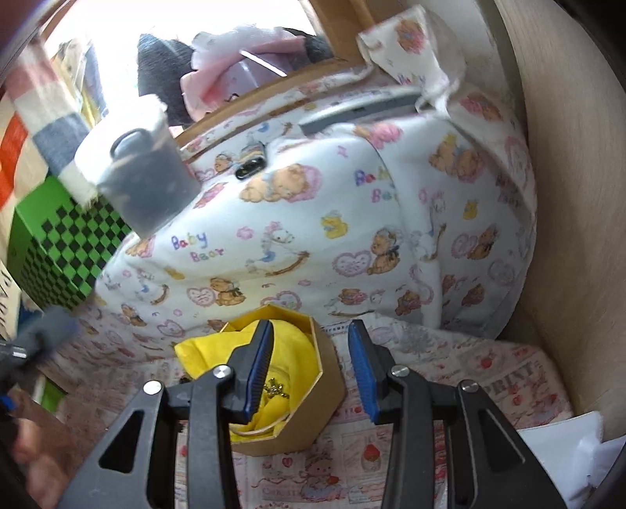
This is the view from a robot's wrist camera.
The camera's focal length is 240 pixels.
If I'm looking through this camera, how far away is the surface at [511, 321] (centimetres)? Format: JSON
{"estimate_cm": 18.6}

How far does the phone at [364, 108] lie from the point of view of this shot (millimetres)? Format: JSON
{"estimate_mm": 137}

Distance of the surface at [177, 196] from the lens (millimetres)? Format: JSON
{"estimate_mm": 167}

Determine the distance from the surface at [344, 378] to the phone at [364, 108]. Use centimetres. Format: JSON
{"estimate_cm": 20.0}

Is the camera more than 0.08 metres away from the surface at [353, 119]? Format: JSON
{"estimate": true}

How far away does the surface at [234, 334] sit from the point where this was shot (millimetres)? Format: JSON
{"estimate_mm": 198}

